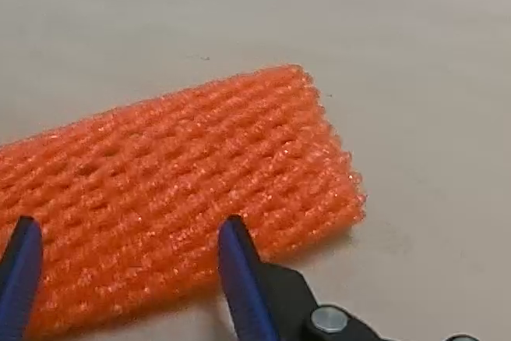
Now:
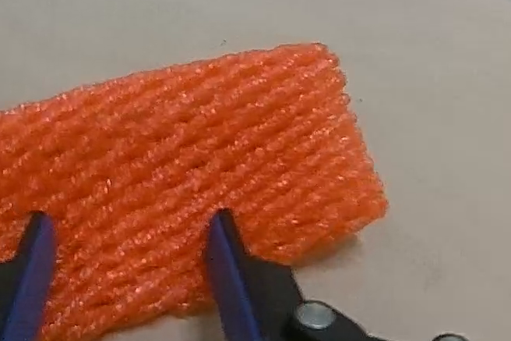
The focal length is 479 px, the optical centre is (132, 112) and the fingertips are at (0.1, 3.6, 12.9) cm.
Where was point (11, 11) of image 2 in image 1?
[23, 52]
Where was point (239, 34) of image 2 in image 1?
[228, 56]
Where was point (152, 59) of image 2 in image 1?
[152, 84]
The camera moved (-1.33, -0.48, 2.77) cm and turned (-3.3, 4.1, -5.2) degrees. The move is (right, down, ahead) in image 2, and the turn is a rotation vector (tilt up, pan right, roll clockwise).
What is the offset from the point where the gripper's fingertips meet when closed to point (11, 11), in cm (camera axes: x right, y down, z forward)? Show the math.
Match in image 1: (23, 52)
Lens distortion: too large to triangulate
Estimated depth ≈ 19.0 cm
Right of the camera ≈ -5.0 cm
Down from the camera ≈ -4.2 cm
Offset = (right, down, depth) - fingertips = (-5.0, -4.2, 19.0) - (0.1, 3.6, 12.9) = (-5.1, -7.8, 6.1) cm
Is that point where the fingertips would close? no
